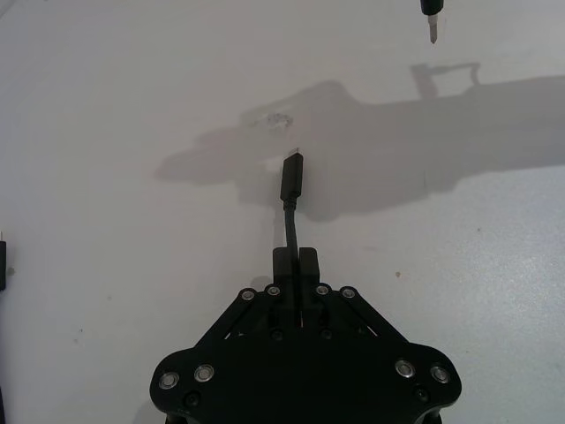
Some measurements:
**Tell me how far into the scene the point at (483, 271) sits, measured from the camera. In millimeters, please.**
180 millimeters.

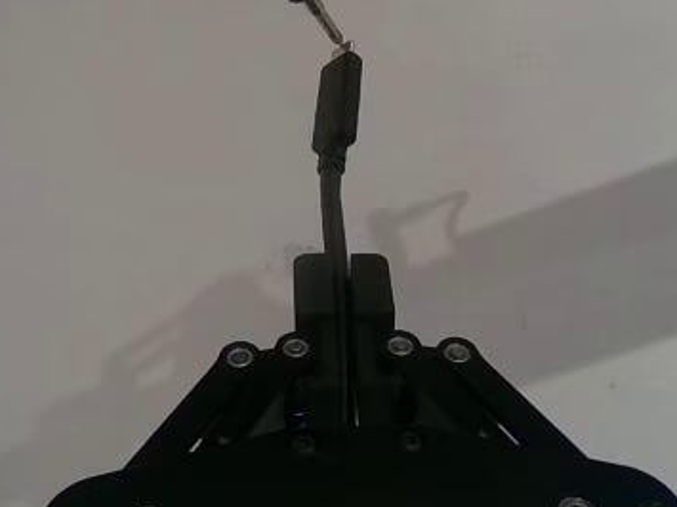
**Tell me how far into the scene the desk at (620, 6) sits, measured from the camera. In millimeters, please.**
387 millimeters.

